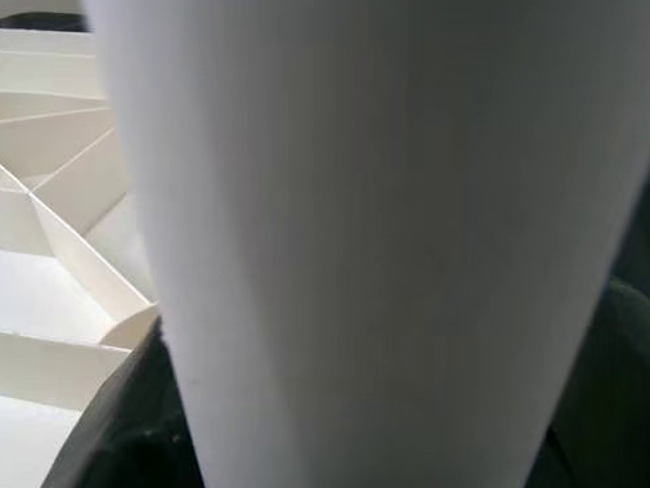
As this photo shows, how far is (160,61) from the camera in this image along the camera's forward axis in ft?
0.158

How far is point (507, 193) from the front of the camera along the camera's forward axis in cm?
4.8

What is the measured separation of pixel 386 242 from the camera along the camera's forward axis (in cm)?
5.0

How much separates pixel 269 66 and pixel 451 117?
0.016m

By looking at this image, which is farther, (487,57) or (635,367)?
(635,367)

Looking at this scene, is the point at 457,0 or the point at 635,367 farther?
the point at 635,367

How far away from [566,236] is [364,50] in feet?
0.091

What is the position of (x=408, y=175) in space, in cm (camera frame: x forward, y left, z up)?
(4.7, -0.8, 0.6)

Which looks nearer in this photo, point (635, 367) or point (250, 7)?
point (250, 7)

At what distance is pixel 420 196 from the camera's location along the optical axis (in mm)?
48

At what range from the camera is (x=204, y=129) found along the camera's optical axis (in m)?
0.050

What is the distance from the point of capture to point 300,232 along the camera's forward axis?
0.052 m

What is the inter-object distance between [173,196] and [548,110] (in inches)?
1.50

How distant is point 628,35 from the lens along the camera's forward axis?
43 mm

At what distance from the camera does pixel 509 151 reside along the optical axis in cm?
4.5

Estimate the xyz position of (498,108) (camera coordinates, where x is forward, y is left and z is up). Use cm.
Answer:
(4.4, -1.5, 1.2)

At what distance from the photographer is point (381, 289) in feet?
0.175

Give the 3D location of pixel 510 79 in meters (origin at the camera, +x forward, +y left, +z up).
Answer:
(0.043, -0.015, 0.014)

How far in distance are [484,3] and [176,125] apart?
1.18 inches

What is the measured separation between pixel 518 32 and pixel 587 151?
0.045ft

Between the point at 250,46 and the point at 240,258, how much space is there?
0.022 meters
